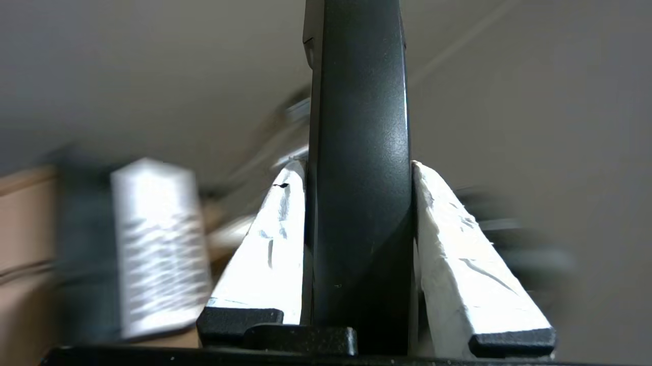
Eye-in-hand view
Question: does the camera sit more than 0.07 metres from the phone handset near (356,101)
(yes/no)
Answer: yes

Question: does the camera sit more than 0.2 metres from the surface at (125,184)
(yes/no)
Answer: yes

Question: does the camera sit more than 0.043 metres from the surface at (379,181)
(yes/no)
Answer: yes

